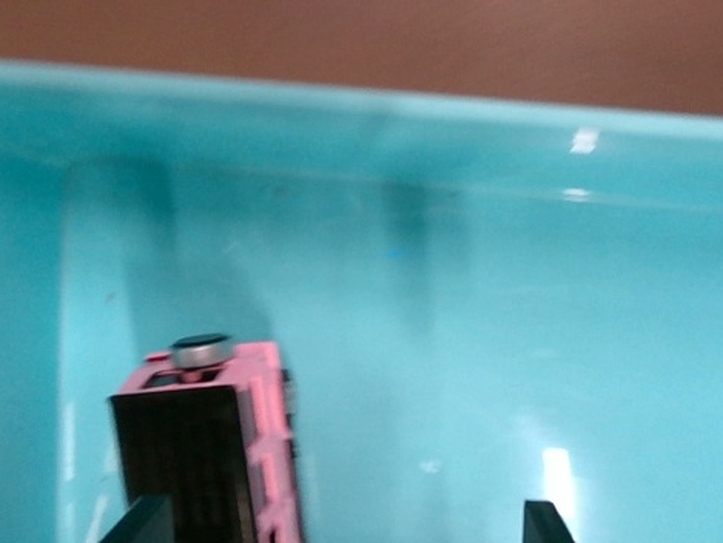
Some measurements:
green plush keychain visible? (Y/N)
N

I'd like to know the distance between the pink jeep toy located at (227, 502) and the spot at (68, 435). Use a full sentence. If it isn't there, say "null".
The distance of the pink jeep toy located at (227, 502) from the spot at (68, 435) is about 9.4 centimeters.

